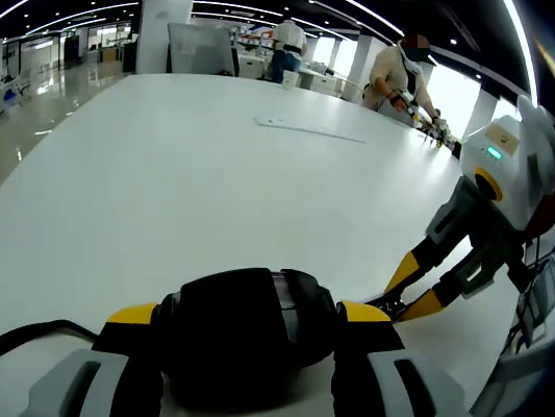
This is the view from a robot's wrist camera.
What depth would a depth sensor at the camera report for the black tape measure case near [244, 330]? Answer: 6.8 centimetres
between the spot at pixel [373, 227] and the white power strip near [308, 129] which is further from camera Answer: the white power strip near [308, 129]
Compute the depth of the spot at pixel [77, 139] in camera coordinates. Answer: 25.6 centimetres
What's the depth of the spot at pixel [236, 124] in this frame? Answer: 42.6 centimetres
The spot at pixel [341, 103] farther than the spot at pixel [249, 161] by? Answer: 70.8 centimetres
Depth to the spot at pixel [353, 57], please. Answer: 460.5 centimetres
